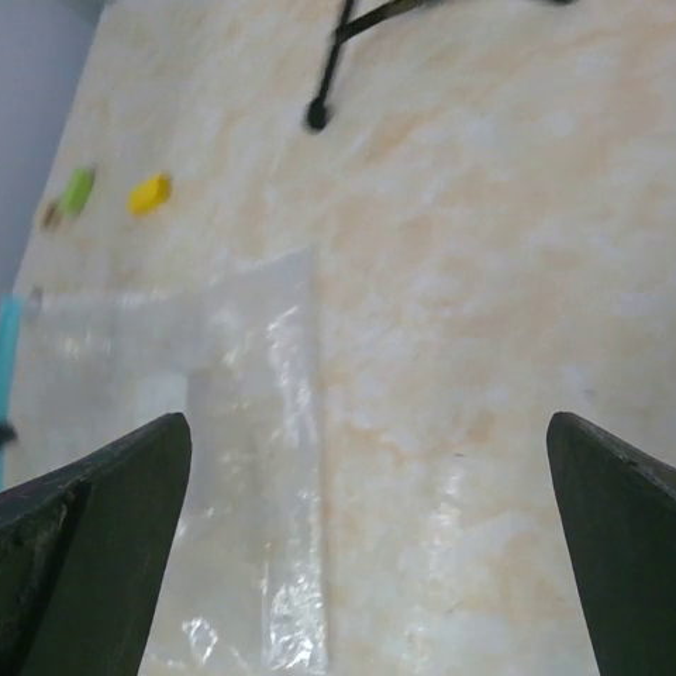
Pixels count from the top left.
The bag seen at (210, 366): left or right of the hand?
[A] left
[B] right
A
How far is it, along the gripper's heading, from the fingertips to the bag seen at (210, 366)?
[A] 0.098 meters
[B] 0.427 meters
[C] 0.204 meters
C
